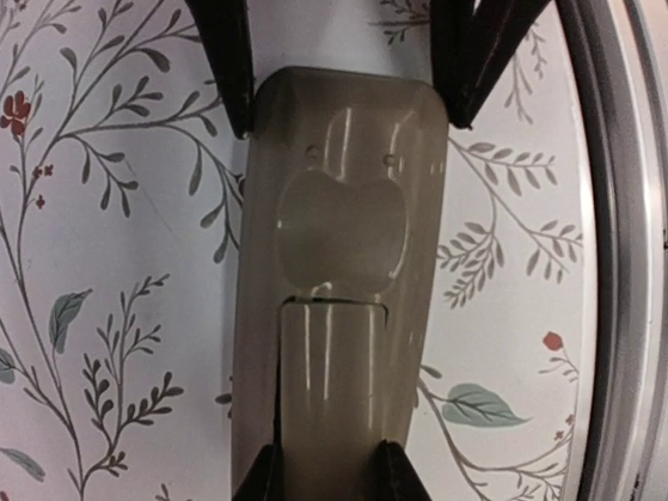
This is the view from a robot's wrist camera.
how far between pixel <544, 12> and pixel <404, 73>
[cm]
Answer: 5.8 cm
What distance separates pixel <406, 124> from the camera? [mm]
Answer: 89 mm
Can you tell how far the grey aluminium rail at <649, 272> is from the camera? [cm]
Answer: 11.9 cm
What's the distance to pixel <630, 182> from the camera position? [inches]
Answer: 4.7 in
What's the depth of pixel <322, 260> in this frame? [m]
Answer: 0.089 m
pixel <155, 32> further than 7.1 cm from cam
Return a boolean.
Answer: true
